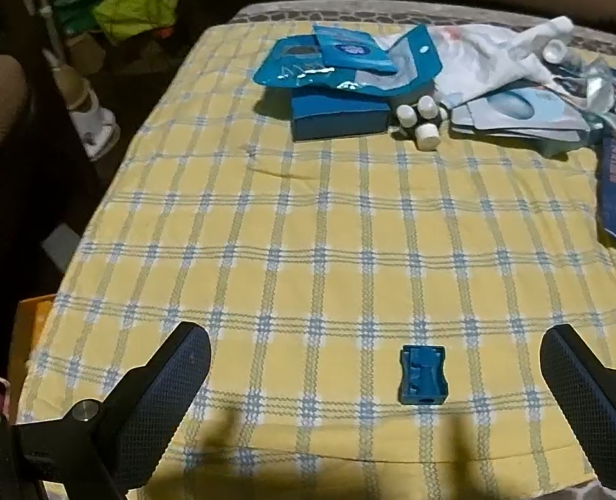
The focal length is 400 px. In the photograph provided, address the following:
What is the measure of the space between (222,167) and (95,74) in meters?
1.342

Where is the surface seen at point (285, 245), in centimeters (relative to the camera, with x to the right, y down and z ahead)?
(-1.4, -0.3, 25.0)

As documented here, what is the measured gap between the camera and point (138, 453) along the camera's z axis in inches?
2.85

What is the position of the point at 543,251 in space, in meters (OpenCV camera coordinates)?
(0.155, 0.003, 0.230)

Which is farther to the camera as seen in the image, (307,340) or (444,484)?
(307,340)

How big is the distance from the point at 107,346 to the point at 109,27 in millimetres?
1199

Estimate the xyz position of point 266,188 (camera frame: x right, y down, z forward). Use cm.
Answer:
(-3.0, -4.3, 28.0)

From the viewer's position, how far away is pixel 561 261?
0.224 m

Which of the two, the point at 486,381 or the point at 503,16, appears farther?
the point at 503,16

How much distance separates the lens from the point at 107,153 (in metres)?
0.982

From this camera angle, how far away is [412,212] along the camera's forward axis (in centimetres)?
25.8

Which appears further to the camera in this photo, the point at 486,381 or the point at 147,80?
the point at 147,80

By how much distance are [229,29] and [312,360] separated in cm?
44.6

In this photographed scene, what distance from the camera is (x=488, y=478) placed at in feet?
0.511

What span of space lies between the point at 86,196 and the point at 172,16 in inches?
25.05

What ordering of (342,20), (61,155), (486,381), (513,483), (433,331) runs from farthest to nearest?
1. (61,155)
2. (342,20)
3. (433,331)
4. (486,381)
5. (513,483)

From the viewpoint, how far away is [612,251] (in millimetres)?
223

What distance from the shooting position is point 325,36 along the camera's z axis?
0.351m

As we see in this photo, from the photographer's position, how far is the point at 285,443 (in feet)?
0.589

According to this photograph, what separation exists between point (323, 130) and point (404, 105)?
0.219ft

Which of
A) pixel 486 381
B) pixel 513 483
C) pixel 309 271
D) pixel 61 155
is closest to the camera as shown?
pixel 513 483

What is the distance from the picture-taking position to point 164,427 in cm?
8.5
